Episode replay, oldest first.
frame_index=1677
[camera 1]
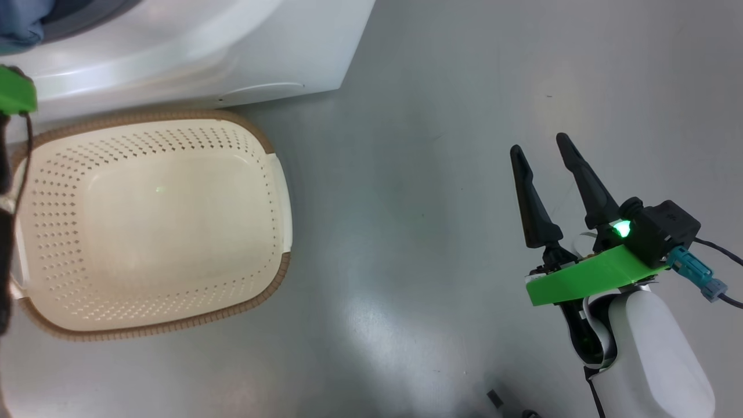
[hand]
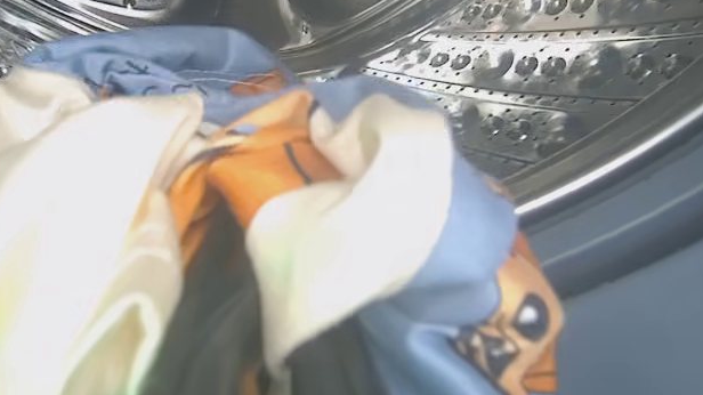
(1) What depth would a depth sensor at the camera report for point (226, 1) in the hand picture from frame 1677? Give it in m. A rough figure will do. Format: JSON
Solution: {"result_m": 0.36}
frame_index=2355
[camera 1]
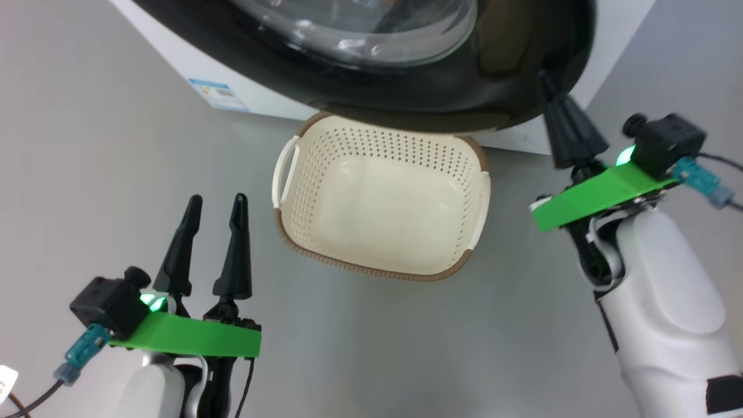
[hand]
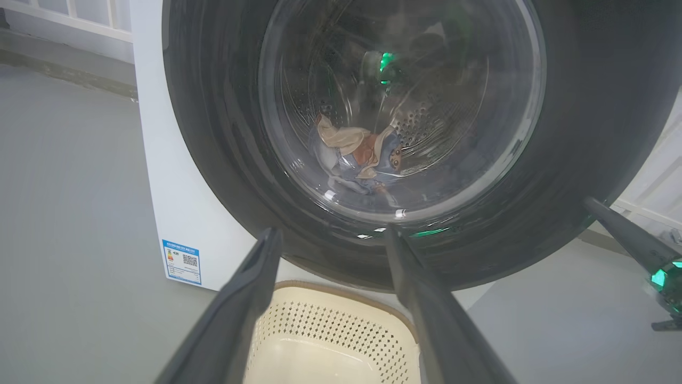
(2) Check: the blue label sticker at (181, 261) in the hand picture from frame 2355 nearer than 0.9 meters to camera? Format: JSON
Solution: {"result": true}
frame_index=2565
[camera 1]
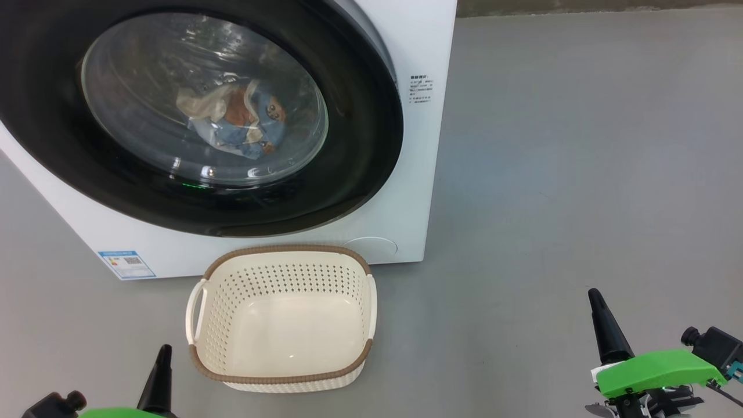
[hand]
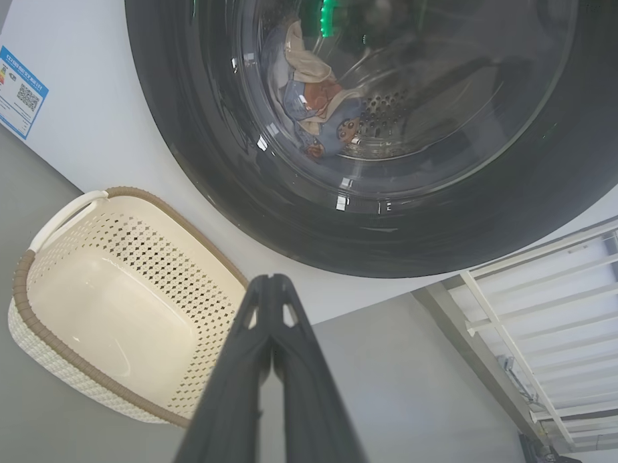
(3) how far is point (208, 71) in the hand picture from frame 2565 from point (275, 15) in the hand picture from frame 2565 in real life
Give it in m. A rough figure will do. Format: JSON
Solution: {"result_m": 0.12}
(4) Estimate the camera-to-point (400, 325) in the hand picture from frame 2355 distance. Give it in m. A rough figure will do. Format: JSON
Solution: {"result_m": 0.43}
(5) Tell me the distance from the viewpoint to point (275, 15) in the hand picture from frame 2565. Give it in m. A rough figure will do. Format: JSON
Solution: {"result_m": 0.35}
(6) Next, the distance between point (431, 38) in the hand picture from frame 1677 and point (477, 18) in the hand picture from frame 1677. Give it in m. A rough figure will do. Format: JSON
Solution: {"result_m": 0.03}
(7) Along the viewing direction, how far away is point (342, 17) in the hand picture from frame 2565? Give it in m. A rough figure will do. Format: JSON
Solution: {"result_m": 0.35}
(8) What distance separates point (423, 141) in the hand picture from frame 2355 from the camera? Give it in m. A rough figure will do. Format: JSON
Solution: {"result_m": 0.37}
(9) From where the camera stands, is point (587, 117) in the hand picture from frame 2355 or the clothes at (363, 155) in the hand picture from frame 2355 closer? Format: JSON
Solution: {"result": "point (587, 117) in the hand picture from frame 2355"}
